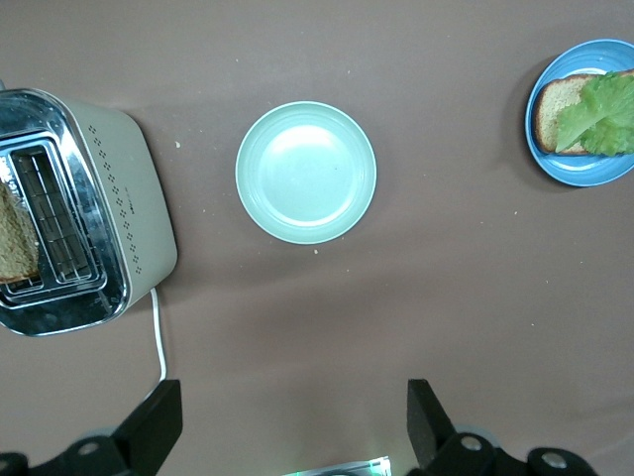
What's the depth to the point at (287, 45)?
52.7 cm
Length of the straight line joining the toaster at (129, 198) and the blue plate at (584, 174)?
63.4 cm
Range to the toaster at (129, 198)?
44.5 cm
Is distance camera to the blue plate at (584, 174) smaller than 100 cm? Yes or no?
yes
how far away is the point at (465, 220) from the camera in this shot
59.0 cm
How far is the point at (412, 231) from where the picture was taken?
59.0 cm
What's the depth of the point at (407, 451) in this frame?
67.4 cm
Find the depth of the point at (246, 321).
61.2 cm
